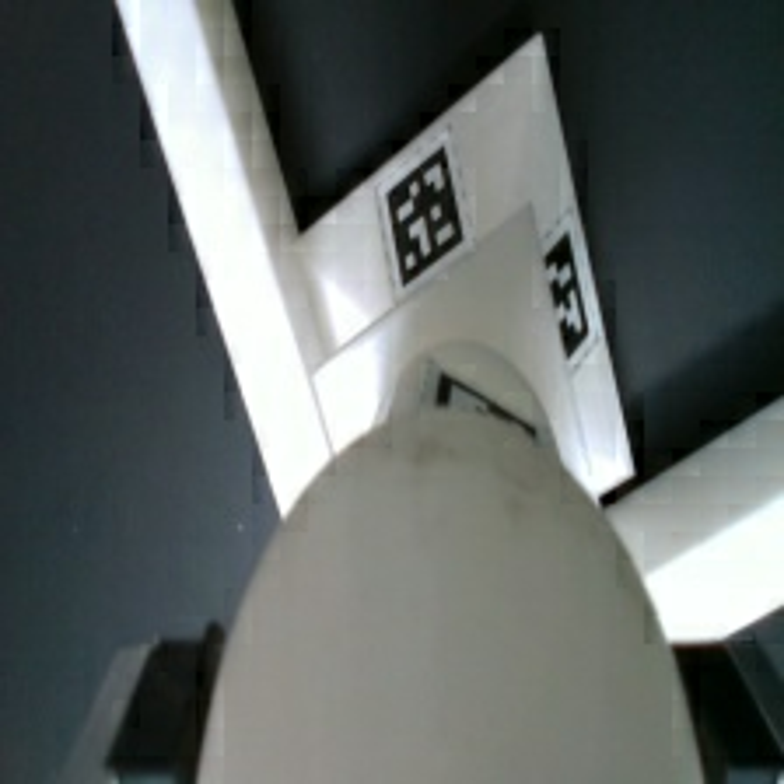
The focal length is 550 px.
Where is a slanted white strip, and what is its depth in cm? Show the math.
Pixel: (190, 54)
Endpoints: (200, 257), (287, 230)
Size in the image = sqrt((287 - 200)**2 + (257 - 230)**2) = 91 px
True size ~ 2.7 cm
Depth = focal length * true size / size in the image = 550 * 2.7 / 91 = 16.3 cm
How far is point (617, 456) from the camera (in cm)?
18.1
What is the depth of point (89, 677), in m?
0.24
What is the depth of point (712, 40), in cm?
16.6
